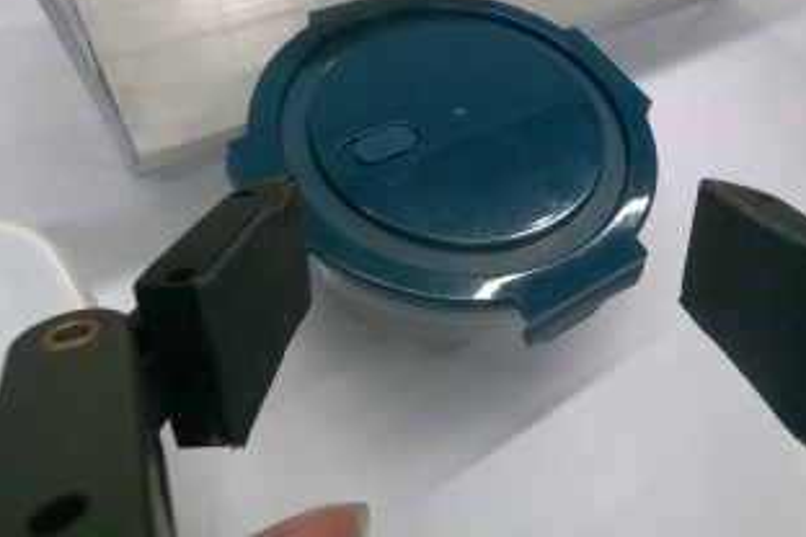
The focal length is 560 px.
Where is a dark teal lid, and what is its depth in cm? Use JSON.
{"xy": [450, 117], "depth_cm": 20.2}
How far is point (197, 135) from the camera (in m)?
0.250
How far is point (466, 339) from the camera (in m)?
0.229
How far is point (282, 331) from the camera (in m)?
0.094
